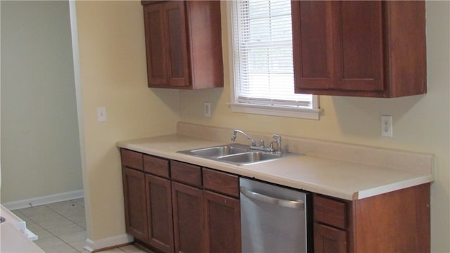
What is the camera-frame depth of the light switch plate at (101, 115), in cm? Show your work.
Opposite edges: (101, 106), (102, 121)
True size across the view: about 11.7 cm
Size in the image = sqrt((102 - 101)^2 + (121 - 106)^2) = 15 px
Focal length: about 580 px
Distance = focal length * true size / size in the image = 580 * 11.7 / 15 = 452.4 cm
